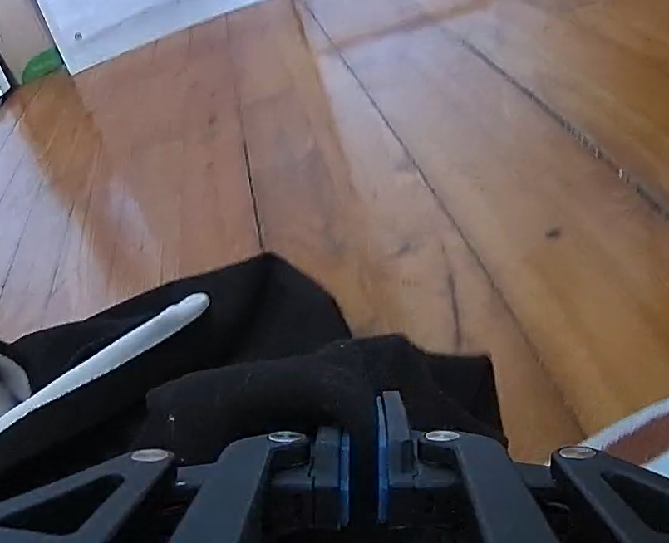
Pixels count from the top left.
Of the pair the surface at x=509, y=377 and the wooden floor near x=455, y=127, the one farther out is the wooden floor near x=455, y=127.
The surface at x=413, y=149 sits 51.6 cm from the camera.
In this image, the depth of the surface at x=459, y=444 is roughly 9.3 cm.
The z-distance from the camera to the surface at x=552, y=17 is 66.6 cm.
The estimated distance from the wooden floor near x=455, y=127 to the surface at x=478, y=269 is 18.7 cm.
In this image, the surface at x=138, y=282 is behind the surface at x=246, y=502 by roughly 40.9 cm.
